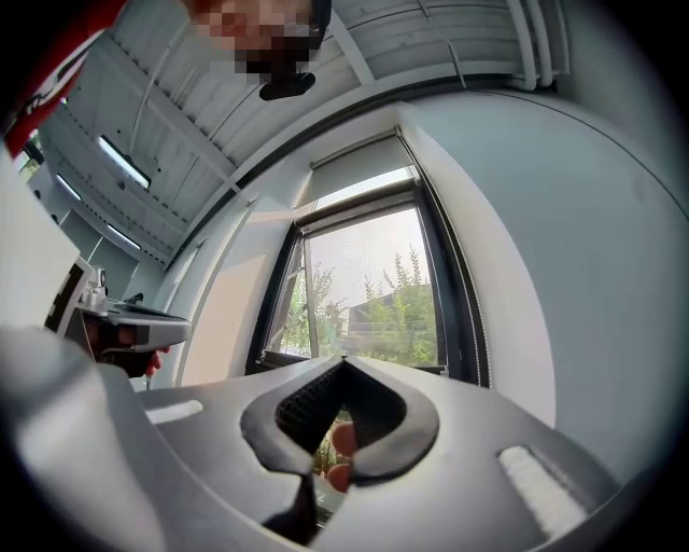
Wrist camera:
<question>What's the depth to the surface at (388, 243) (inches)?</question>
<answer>30.2</answer>
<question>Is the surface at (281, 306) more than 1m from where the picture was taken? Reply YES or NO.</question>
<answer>NO</answer>
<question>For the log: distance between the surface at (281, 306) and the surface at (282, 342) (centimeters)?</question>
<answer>17.2</answer>
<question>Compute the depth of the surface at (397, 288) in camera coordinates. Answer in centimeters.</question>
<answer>70.8</answer>
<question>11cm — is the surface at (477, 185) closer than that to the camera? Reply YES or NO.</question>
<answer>NO</answer>
